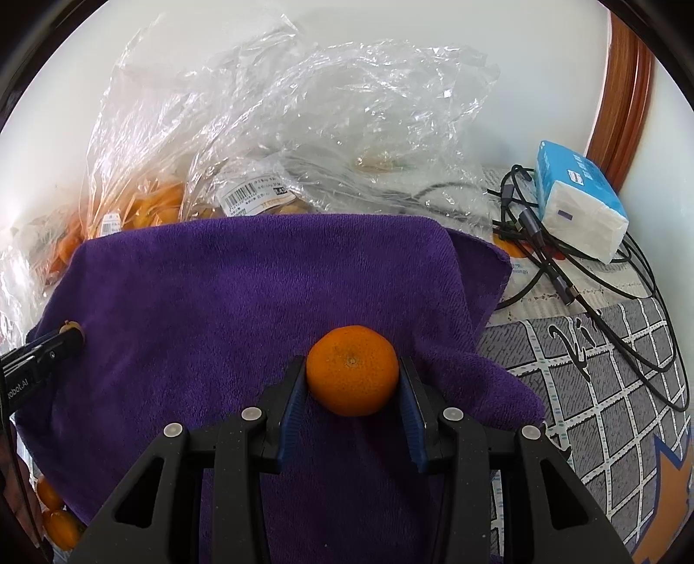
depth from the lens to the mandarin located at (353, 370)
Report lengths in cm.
9.8
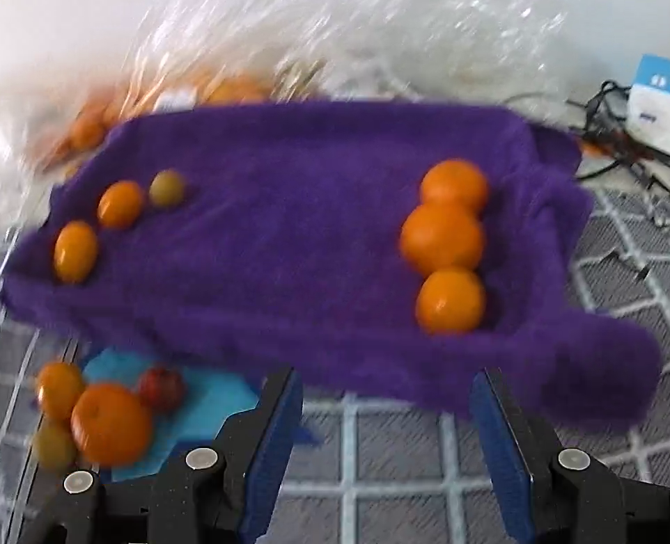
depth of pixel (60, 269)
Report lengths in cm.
24.2
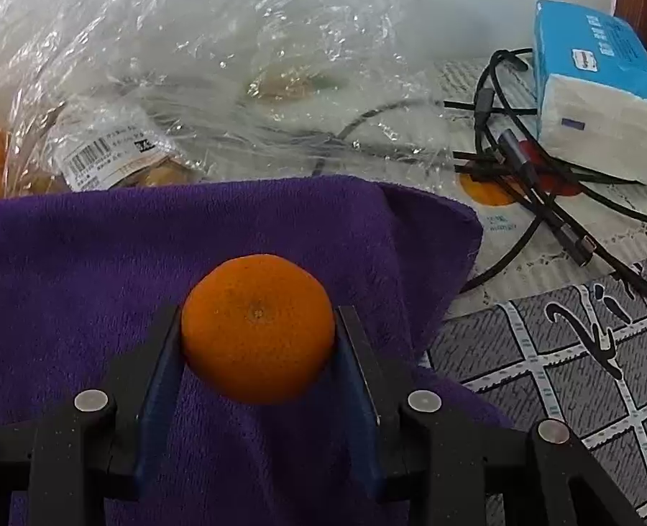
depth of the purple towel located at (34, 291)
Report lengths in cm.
18.3
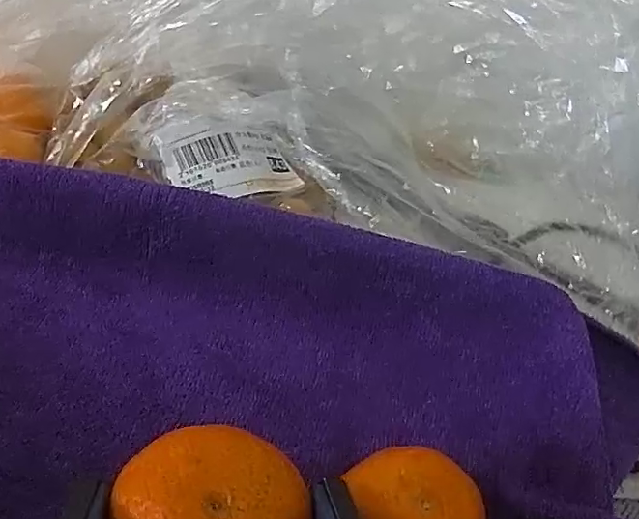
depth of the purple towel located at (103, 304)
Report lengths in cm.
18.7
